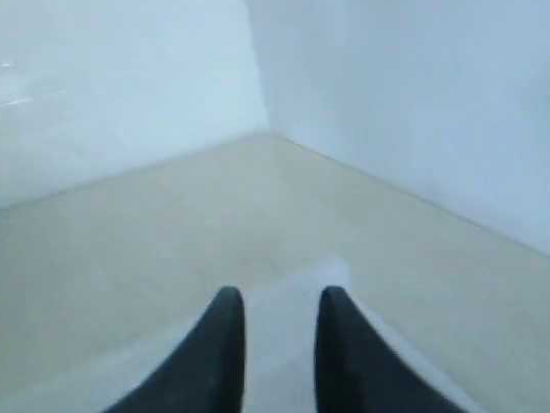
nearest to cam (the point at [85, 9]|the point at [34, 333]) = point at [34, 333]
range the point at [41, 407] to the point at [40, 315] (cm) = 22
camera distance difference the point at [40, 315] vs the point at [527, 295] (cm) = 8
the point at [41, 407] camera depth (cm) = 35
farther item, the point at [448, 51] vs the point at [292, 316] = point at [448, 51]
